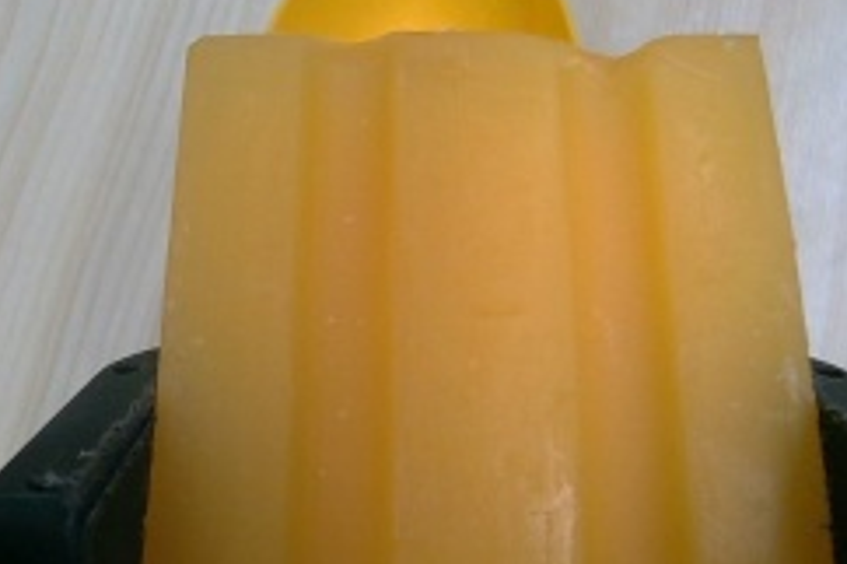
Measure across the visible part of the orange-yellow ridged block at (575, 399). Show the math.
Actual span: about 6.6 cm
Opposite edges: (159, 399), (810, 399)
Apparent span = 810 - 159 = 651 px
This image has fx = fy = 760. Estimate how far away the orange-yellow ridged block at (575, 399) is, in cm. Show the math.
Depth = focal length * actual span / apparent span = 760 * 6.6 / 651 = 7.7 cm
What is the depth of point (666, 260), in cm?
7.8
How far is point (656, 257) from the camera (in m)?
0.078
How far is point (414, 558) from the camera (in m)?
0.072
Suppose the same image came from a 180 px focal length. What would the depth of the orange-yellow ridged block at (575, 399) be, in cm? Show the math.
Depth = focal length * actual span / apparent span = 180 * 6.6 / 651 = 1.8 cm
